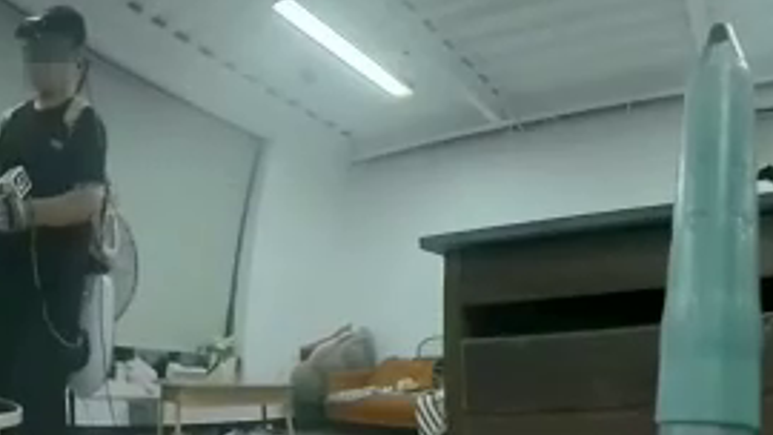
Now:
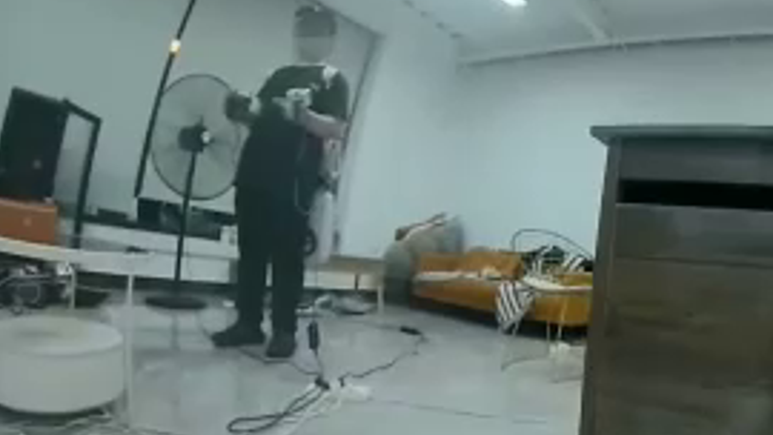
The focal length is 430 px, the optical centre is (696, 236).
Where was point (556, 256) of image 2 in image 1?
hidden
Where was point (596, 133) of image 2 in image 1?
[430, 245]
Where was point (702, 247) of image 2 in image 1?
[581, 387]
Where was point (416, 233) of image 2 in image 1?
[322, 350]
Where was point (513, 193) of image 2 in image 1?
[422, 294]
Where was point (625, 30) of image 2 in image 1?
[519, 109]
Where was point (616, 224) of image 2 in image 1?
[468, 367]
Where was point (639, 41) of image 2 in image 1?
[535, 119]
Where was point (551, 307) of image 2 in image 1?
hidden
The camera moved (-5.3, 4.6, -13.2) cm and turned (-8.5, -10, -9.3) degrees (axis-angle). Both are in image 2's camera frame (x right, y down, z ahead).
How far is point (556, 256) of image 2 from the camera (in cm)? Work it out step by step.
Match in image 1: hidden, so can't triangulate
Estimated depth ≈ 361.7 cm
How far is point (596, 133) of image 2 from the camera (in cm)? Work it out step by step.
Match in image 1: (430, 245)
Lens distortion: too large to triangulate
Estimated depth ≈ 53.0 cm
